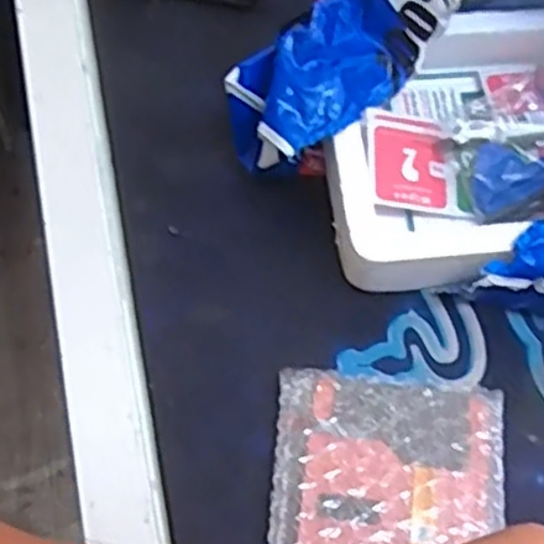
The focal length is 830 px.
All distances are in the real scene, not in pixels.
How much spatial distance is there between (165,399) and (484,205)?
0.160 m

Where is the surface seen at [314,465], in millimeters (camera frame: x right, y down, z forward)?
(17, 76, 322)

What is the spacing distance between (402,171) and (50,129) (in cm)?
16.6

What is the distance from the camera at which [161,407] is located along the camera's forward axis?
0.342m

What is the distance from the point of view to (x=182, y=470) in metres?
0.328

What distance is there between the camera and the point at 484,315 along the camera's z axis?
368mm

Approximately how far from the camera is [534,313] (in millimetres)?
369

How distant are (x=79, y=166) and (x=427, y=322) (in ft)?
0.571

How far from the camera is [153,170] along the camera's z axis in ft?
1.311

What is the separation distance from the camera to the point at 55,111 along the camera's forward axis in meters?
0.406

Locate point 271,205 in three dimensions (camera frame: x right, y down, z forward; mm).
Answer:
(0, -30, 391)

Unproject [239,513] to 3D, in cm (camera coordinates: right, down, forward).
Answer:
(-1.3, 9.3, 31.5)

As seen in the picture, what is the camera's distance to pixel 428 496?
317 millimetres

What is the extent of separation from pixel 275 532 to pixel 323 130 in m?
0.164

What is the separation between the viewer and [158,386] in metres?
0.347

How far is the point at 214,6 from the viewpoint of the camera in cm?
43.8

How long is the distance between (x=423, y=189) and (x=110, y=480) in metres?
0.180
